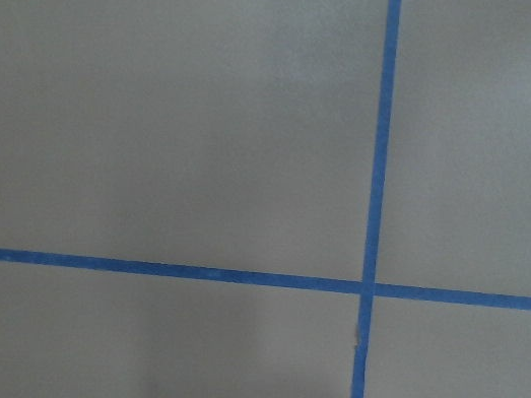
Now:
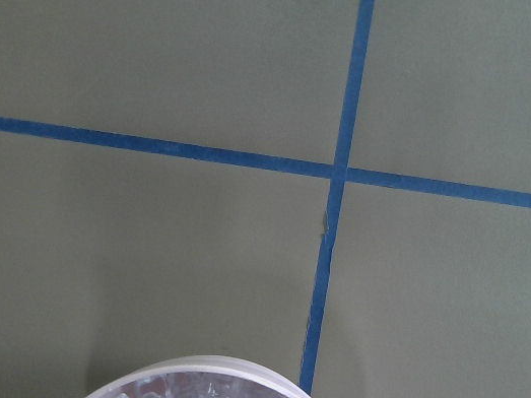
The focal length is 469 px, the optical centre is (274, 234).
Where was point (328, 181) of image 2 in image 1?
[358, 296]
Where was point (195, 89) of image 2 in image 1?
[233, 221]
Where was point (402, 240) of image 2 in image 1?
[431, 348]
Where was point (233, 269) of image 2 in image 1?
[274, 383]
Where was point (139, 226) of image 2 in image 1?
[186, 347]
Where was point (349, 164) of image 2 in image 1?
[376, 280]
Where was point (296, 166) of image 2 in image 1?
[328, 284]
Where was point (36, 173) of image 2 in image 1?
[91, 302]
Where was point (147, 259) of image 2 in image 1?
[194, 377]
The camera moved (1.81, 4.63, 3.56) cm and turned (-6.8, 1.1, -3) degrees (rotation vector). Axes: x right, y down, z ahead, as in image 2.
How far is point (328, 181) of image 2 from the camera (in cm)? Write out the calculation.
Same point in image 1: (358, 296)
Lens distortion: small
Without the rotation = (358, 296) rotated by (6.8, -1.1, 3) degrees = (346, 244)
Shift in y = 244 − 181 = 63 px
Pixels from centre = 244 − 234 = 10 px
Depth = (focal length × move down − pixels from centre × move ahead) / shift = (469 × 4.63 − 10 × 3.56) / 63 = (2171.47 − 35.6) / 63 = 2135.87 / 63 = 33.9 cm
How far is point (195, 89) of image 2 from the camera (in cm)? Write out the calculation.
Same point in image 1: (233, 221)
Lens distortion: small
Without the rotation = (233, 221) rotated by (6.8, -1.1, 3) degrees = (226, 162)
Shift in y = 162 − 89 = 73 px
Pixels from centre = 162 − 234 = -72 px
Depth = (focal length × move down − pixels from centre × move ahead) / shift = (469 × 4.63 − (-72) × 3.56) / 73 = (2171.47 − (-256.32)) / 73 = 2427.79 / 73 = 33.3 cm
